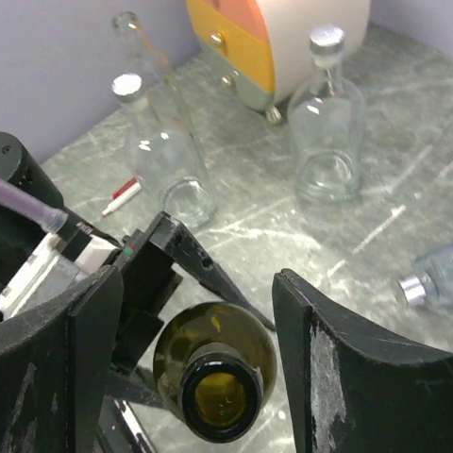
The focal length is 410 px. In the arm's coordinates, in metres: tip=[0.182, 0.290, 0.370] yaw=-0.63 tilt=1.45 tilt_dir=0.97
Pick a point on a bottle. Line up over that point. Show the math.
Bottle: pixel (162, 153)
Where the gripper would land: (281, 416)
Gap right in the image ≈ -0.109 m
Gap up in the image ≈ 0.280 m
Image right, in the arm's axes = (cos(yaw), sin(yaw)) = (cos(-0.63), sin(-0.63)) = (0.808, -0.589)
Image up, in the arm's axes = (-sin(yaw), cos(yaw)) = (0.589, 0.808)
Move = gap right · image right + gap up · image up = -0.109 · (0.808, -0.589) + 0.280 · (0.589, 0.808) = (0.077, 0.290) m
Target = tip + move = (0.182, 0.290) + (0.077, 0.290) = (0.259, 0.580) m
Distance to move = √(0.077² + 0.290²) = 0.300 m
Lined up already (within 0.02 m)? 0.300 ≥ 0.02, so no
